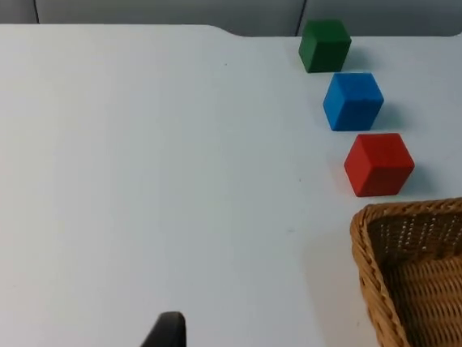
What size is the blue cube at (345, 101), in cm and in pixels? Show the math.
Physical size ≈ 7.3 cm
Opposite edges: (323, 101), (382, 101)
Apparent size = 382 - 323 = 59 px
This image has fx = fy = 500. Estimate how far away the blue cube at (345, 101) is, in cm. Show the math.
Distance from the camera = focal length · physical size / apparent size = 500 · 7.3 / 59 = 61.9 cm
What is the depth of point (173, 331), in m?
0.103
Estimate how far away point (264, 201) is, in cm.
54.4
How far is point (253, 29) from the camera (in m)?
0.805
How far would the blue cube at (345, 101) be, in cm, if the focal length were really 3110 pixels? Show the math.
Distance from the camera = focal length · physical size / apparent size = 3110 · 7.3 / 59 = 384.8 cm
